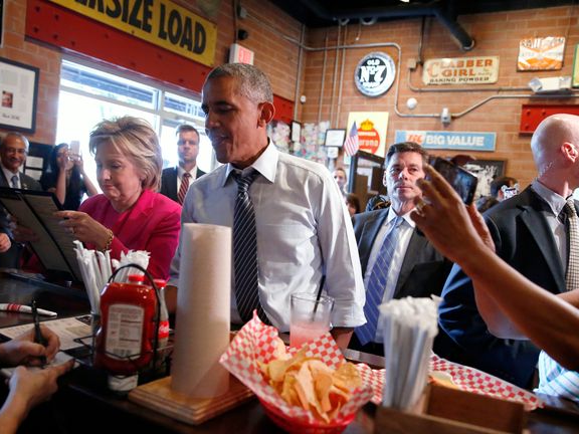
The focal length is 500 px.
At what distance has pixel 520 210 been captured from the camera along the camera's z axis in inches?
91.3

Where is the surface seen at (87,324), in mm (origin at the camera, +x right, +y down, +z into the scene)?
(-627, 336, 1589)

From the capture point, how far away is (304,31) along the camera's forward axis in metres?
7.92

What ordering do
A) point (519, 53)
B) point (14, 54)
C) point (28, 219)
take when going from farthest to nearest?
point (519, 53), point (14, 54), point (28, 219)

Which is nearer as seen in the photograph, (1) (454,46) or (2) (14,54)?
(2) (14,54)

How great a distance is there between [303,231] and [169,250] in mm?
603

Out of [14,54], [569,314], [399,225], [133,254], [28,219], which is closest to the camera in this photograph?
[569,314]

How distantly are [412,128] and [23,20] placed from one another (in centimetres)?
487

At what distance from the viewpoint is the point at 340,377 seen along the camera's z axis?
1.03 metres

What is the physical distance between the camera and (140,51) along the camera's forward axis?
539cm

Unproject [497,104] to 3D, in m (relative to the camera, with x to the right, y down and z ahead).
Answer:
(2.73, -1.47, 6.53)

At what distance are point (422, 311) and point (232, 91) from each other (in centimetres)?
127

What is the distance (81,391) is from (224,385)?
0.31 m

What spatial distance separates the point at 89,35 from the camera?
4.85m

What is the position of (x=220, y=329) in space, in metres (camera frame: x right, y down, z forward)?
(-0.15, 0.24, 1.09)

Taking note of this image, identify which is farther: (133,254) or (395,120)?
(395,120)

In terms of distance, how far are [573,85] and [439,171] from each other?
605cm

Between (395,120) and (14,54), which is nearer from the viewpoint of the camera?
(14,54)

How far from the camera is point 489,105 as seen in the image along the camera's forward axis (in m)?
6.59

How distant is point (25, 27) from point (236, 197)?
348 cm

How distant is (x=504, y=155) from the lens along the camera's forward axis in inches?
255

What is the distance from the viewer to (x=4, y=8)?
13.6ft

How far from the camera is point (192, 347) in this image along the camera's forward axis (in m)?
1.08
